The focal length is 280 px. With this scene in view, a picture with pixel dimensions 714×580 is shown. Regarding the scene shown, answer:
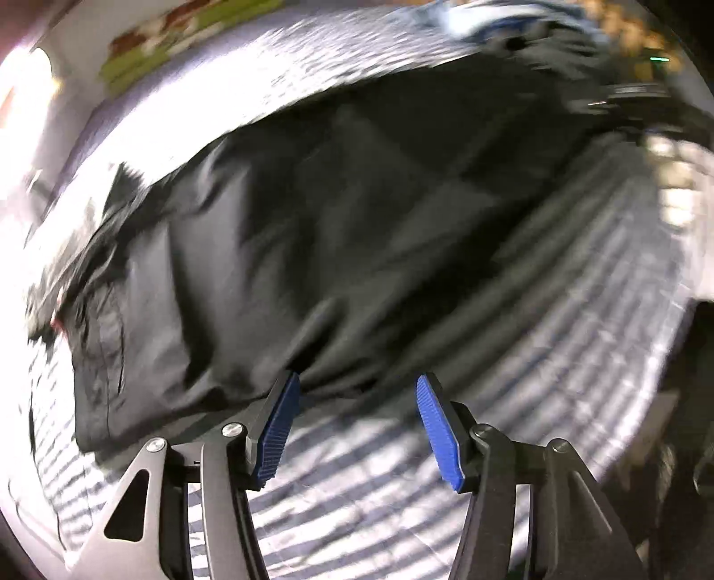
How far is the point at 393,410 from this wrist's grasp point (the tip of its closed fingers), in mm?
30

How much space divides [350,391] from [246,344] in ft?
0.23

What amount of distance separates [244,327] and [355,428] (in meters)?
0.09

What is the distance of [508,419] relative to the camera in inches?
5.05

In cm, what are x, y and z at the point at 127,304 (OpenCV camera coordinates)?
(-20.7, -0.2, 18.1)

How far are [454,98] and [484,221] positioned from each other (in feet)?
0.53

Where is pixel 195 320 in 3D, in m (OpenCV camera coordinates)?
(-0.113, 0.010, 0.166)

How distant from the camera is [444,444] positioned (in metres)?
0.08

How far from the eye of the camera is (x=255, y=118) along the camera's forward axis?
0.23 meters

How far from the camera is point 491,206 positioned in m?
0.17

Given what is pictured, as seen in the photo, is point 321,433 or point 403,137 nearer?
point 321,433

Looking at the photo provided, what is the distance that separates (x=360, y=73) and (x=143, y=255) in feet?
1.02

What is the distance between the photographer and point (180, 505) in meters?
0.05

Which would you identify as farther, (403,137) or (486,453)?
(403,137)

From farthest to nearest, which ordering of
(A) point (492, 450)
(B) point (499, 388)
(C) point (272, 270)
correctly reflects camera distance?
1. (C) point (272, 270)
2. (B) point (499, 388)
3. (A) point (492, 450)

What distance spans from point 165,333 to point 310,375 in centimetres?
12.2

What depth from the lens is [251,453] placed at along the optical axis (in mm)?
68

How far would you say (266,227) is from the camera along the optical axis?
0.18 m

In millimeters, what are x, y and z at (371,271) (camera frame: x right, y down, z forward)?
(9, -21, 162)

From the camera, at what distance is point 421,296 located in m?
0.15

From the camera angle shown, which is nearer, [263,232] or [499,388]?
[499,388]

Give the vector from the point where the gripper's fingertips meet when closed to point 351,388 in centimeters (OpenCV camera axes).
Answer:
(-0.3, 1.0, 1.4)

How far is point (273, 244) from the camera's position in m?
0.18

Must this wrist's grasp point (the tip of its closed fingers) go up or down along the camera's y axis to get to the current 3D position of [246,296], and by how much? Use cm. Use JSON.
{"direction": "up", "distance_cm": 4.1}

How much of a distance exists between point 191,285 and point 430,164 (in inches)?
7.93

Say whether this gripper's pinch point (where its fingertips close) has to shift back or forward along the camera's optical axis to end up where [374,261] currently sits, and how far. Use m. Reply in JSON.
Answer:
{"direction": "forward", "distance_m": 0.033}

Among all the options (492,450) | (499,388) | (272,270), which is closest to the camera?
(492,450)
